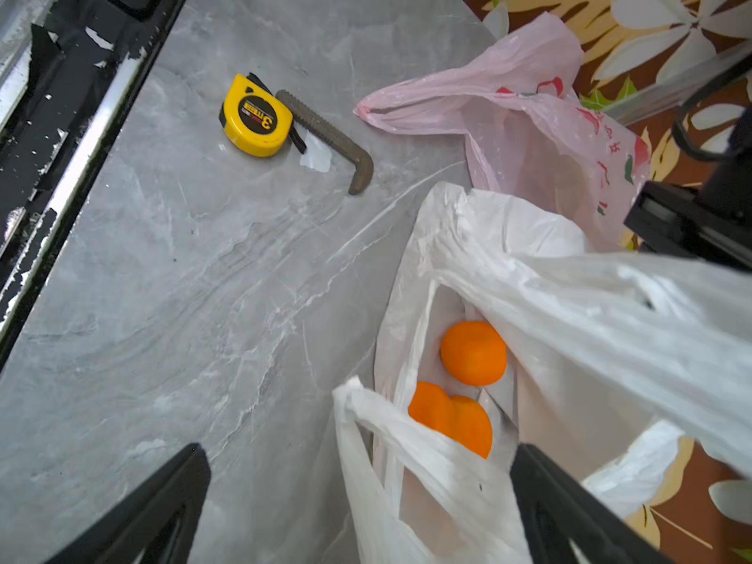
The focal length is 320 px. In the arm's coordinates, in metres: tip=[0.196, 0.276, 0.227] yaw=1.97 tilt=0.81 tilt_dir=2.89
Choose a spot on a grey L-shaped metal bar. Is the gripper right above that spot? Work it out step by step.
Grey L-shaped metal bar: pixel (329, 137)
Spot straight below the gripper: (225, 376)
Error right in the image ~ 0.088 m
Error up in the image ~ 0.232 m
Image right, in the arm's axes = (cos(yaw), sin(yaw)) = (cos(1.97), sin(1.97)) = (-0.389, 0.921)
Image up, in the arm's axes = (-sin(yaw), cos(yaw)) = (-0.921, -0.389)
Move = error right * image right + error up * image up = 0.088 * (-0.389, 0.921) + 0.232 * (-0.921, -0.389) = (-0.248, -0.009) m
Goal = tip + move = (0.196, 0.276) + (-0.248, -0.009) = (-0.052, 0.267) m
Length of the move = sqrt((-0.248)**2 + (-0.009)**2) = 0.248 m
Lined up (within 0.02 m)? 0.248 >= 0.02, so no
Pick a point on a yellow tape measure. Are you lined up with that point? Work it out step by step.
Yellow tape measure: pixel (257, 115)
Spot straight below the gripper: (225, 376)
Error right in the image ~ 0.007 m
Error up in the image ~ 0.216 m
Image right, in the arm's axes = (cos(yaw), sin(yaw)) = (cos(1.97), sin(1.97)) = (-0.389, 0.921)
Image up, in the arm's axes = (-sin(yaw), cos(yaw)) = (-0.921, -0.389)
Move = error right * image right + error up * image up = 0.007 * (-0.389, 0.921) + 0.216 * (-0.921, -0.389) = (-0.202, -0.078) m
Goal = tip + move = (0.196, 0.276) + (-0.202, -0.078) = (-0.006, 0.198) m
Length of the move = sqrt((-0.202)**2 + (-0.078)**2) = 0.217 m
Lined up (within 0.02 m)? 0.217 >= 0.02, so no
